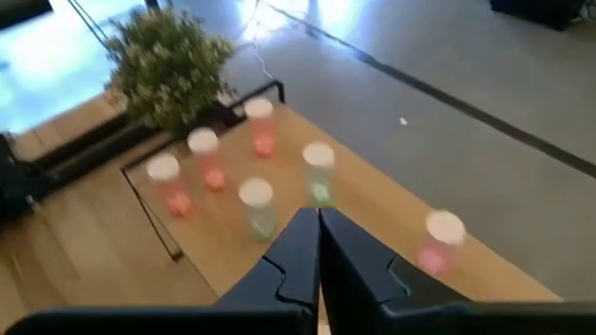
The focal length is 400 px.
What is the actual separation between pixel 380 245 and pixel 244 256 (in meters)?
0.281

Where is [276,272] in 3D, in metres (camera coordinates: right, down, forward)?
(-0.004, 0.018, 0.069)

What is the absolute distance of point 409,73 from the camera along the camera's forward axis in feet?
6.913

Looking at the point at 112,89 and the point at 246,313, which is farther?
the point at 112,89

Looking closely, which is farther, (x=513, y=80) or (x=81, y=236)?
(x=513, y=80)

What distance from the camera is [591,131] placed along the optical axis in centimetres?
177.8

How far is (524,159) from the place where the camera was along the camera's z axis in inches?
66.36

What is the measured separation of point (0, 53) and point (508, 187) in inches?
120.08

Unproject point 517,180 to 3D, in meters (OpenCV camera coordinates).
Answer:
(0.881, 0.051, 1.616)

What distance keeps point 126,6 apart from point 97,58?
0.593 metres

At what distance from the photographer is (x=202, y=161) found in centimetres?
36.8

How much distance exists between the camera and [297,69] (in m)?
2.190

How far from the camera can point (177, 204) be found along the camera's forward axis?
14.58 inches

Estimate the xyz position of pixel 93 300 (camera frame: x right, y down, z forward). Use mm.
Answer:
(-252, 163, 480)

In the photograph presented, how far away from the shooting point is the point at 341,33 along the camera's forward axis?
240.9 cm

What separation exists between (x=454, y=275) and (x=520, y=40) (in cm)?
239.5

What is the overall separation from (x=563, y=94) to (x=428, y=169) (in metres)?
0.885

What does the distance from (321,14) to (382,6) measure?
1.336 ft

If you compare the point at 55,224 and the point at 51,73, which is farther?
the point at 51,73

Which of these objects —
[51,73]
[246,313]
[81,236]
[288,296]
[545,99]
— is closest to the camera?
[246,313]

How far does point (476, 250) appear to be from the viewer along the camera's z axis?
0.343 m

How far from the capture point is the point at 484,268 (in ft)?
1.084

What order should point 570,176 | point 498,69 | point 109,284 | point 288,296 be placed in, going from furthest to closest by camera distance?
point 498,69 → point 570,176 → point 109,284 → point 288,296
